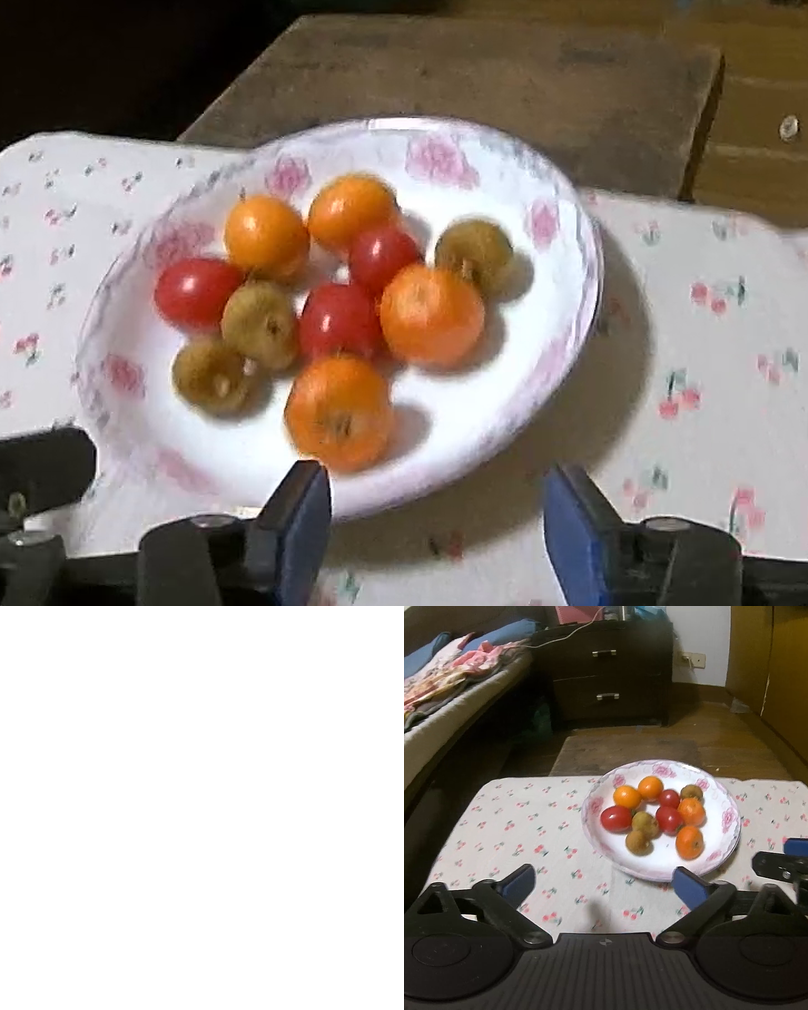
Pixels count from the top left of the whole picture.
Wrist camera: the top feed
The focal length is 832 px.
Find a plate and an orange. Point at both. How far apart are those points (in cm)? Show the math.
Plate: pixel (572, 231), depth ≈ 27.8 cm
Orange: pixel (340, 415), depth ≈ 24.2 cm
Gap across the image ≈ 9.3 cm
Depth gap = 27.8 − 24.2 = 3.6 cm
Distance = √(gap across the image² + depth gap²) = √(9.3² + 3.6²) = 10.0 cm
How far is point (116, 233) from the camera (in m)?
0.382
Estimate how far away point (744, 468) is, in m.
0.237
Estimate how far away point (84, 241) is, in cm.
38.1
